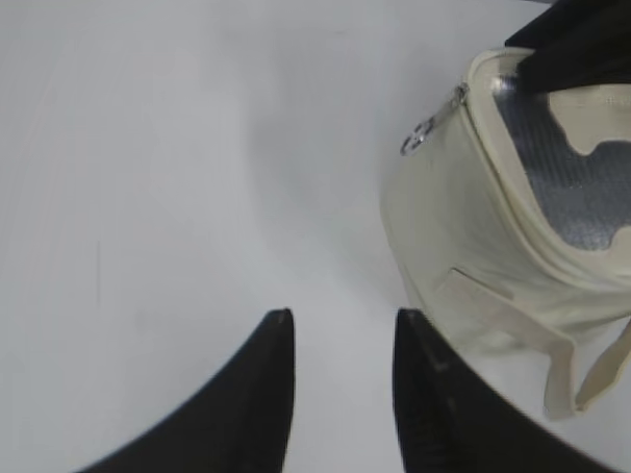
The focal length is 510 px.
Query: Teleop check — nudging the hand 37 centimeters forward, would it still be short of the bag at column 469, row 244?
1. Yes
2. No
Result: 2
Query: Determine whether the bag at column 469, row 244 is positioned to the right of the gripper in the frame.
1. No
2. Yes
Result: 2
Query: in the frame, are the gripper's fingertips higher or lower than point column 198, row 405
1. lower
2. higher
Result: 2
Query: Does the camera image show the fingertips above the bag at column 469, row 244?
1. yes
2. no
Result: 2
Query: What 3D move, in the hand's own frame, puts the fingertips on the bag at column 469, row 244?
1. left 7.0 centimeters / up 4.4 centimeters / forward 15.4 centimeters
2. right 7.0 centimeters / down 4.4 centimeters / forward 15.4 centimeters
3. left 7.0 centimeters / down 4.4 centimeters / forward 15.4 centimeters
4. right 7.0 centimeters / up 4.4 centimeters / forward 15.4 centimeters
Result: 2
